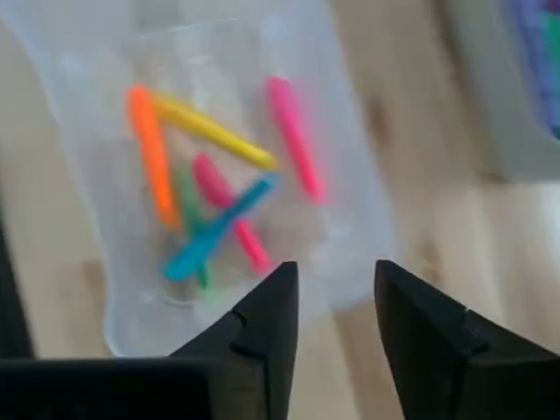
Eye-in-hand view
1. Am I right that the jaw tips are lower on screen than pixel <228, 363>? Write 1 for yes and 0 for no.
0
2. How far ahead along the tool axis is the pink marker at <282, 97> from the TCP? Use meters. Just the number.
0.175
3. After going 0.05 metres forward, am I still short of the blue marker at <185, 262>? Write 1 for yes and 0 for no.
1
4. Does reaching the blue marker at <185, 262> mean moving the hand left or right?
left
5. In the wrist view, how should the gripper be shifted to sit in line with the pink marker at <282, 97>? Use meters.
0.025 left; 0.037 up
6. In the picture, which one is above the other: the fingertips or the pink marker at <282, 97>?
the pink marker at <282, 97>
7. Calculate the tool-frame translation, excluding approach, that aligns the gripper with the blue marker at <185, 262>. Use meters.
0.080 left; 0.052 down
